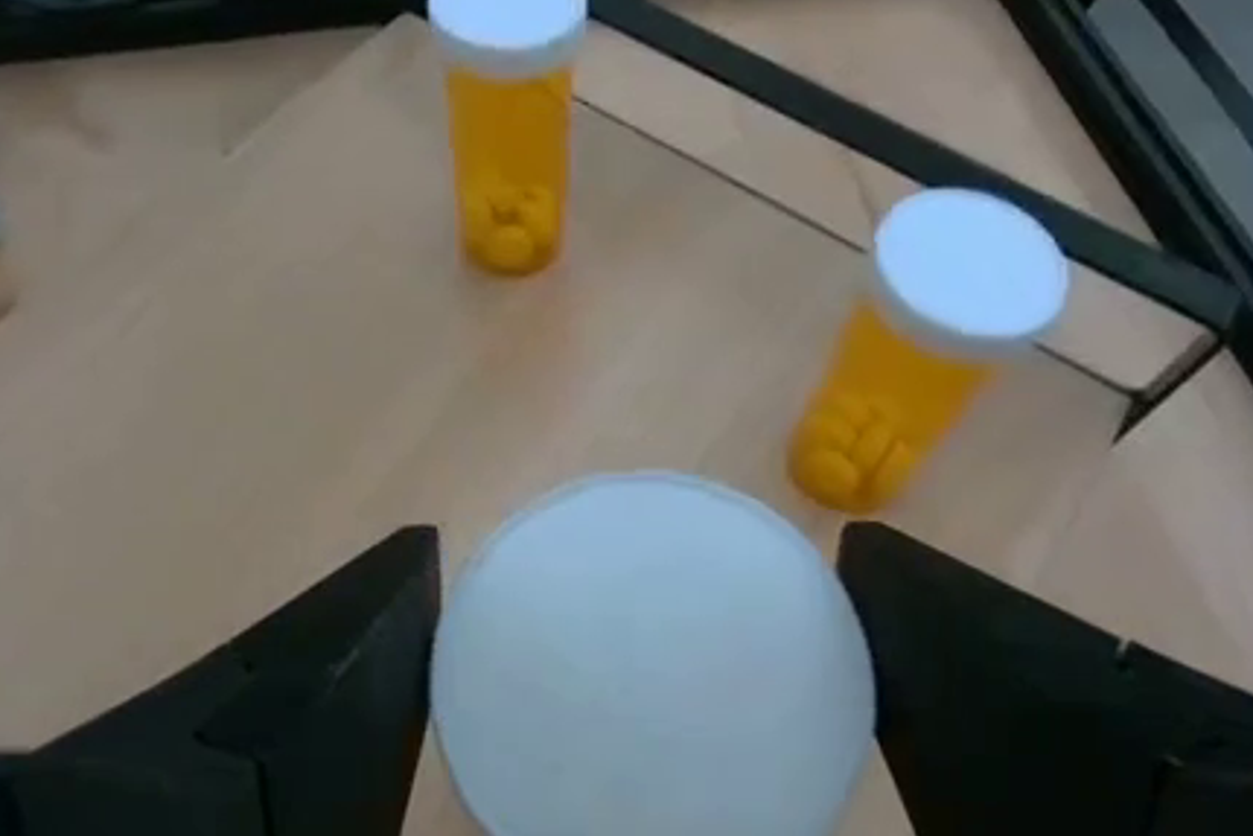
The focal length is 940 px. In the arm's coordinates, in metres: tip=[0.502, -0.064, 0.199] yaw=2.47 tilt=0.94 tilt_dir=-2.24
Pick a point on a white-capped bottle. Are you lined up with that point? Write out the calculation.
White-capped bottle: pixel (657, 639)
Spot straight below the gripper: (636, 557)
Offset right in the image ~ 0.000 m
Offset up in the image ~ -0.014 m
Image right, in the arm's axes = (cos(yaw), sin(yaw)) = (cos(2.47), sin(2.47)) = (-0.783, 0.622)
Image up, in the arm's axes = (-sin(yaw), cos(yaw)) = (-0.622, -0.783)
Move = offset right * image right + offset up * image up = 0.000 * (-0.783, 0.622) + (-0.014) * (-0.622, -0.783) = (0.009, 0.011) m
Target = tip + move = (0.502, -0.064) + (0.009, 0.011) = (0.511, -0.053) m
Distance to move = sqrt(0.009**2 + 0.011**2) = 0.014 m
Lined up (within 0.02 m)? 0.014 < 0.02, so yes
